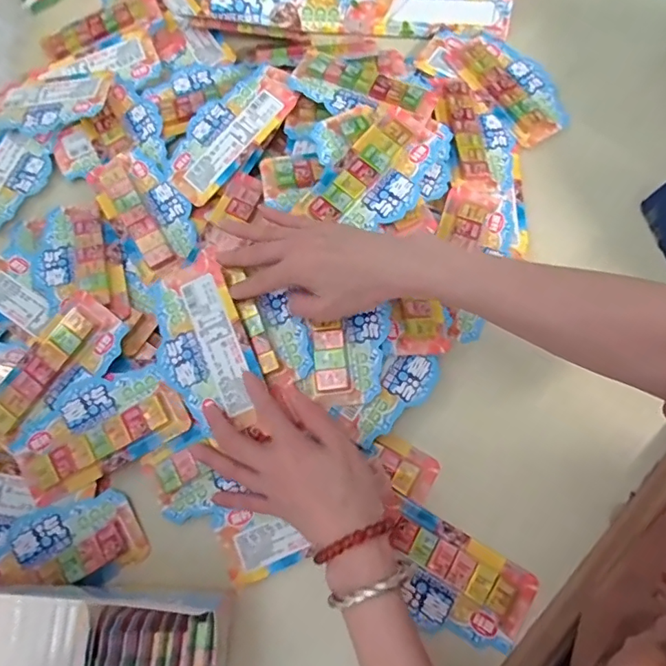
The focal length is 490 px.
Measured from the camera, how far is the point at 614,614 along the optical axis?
0.31 meters

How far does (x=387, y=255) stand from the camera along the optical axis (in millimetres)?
368

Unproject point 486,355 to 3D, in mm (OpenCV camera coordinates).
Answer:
(142, 21, 459)

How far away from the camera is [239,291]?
0.42 m

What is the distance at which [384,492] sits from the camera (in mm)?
406

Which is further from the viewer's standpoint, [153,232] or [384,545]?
[153,232]

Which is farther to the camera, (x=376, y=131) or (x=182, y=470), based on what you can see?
(x=376, y=131)

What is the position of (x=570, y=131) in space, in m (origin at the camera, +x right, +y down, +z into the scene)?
(0.249, -0.211, 0.519)

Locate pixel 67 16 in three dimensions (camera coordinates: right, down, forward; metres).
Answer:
(-0.330, -0.393, 0.614)

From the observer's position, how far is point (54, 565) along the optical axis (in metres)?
0.40

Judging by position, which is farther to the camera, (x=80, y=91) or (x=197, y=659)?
(x=80, y=91)

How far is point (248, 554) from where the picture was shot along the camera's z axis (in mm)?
397

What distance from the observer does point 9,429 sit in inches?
16.56

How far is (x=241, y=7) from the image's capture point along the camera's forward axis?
56.6 centimetres

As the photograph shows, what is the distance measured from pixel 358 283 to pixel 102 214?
0.940 ft

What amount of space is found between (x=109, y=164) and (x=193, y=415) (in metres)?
0.28

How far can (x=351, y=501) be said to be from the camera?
0.33 metres

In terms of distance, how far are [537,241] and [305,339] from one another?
0.25 meters

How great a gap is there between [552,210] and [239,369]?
1.117 feet

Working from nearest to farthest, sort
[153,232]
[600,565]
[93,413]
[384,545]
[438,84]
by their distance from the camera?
[384,545], [600,565], [93,413], [153,232], [438,84]

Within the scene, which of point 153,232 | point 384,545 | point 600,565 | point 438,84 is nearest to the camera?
point 384,545

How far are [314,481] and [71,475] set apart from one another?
0.22m

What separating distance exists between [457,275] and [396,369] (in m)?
0.11
